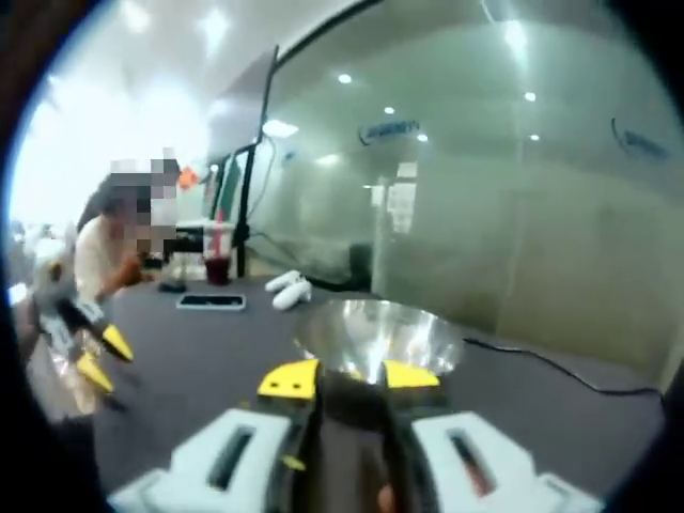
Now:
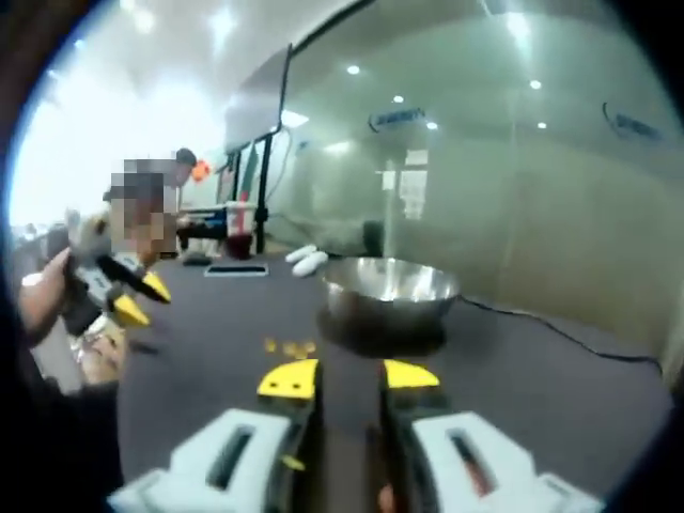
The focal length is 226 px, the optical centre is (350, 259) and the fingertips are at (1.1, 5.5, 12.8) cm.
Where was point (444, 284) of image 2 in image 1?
[445, 337]
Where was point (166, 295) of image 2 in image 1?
[127, 354]
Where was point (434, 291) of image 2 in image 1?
[433, 344]
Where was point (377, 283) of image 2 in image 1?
[367, 334]
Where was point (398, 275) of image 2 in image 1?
[391, 323]
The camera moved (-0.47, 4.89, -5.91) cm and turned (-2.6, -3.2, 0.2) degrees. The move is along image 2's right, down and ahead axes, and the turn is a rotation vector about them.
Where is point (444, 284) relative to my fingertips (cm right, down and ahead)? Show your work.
Match in image 1: (445, 337)
Lens distortion: too large to triangulate
Depth ≈ 32.4 cm
Right of the camera ≈ 14.3 cm
Down from the camera ≈ 3.9 cm
Offset = (right, down, depth) - fingertips = (14.3, 3.9, 32.4) - (1.1, 5.5, 12.8) = (13.2, -1.6, 19.6) cm
Is that point where the fingertips would close? no
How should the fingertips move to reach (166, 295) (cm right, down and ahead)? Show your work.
Match in image 1: (127, 354)
Lens distortion: too large to triangulate
Depth ≈ 20.9 cm
Right of the camera ≈ -23.1 cm
Down from the camera ≈ 4.6 cm
Offset = (right, down, depth) - fingertips = (-23.1, 4.6, 20.9) - (1.1, 5.5, 12.8) = (-24.2, -0.9, 8.1) cm
Is that point where the fingertips would close? no
